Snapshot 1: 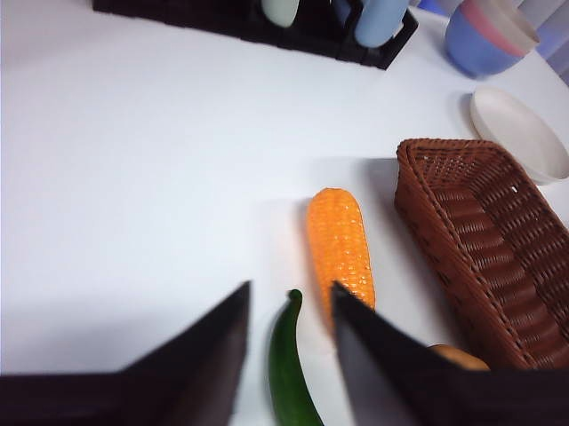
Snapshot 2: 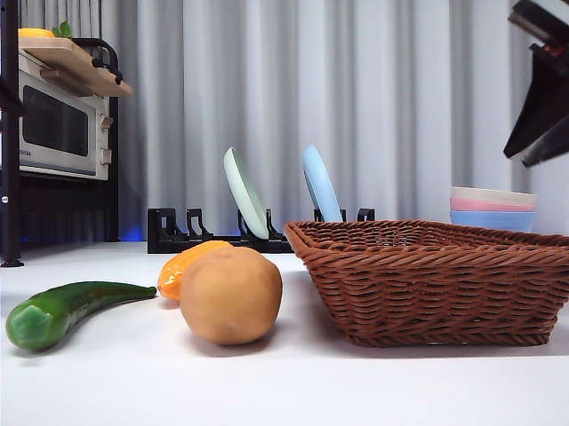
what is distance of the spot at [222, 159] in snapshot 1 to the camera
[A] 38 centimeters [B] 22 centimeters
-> [A] 38 centimeters
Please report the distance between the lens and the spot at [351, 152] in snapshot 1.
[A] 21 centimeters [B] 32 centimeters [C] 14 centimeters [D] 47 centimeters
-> [D] 47 centimeters
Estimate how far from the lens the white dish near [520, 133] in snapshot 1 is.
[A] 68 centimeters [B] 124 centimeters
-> [A] 68 centimeters
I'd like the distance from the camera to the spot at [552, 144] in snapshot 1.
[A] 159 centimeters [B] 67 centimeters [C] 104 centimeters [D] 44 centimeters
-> [B] 67 centimeters
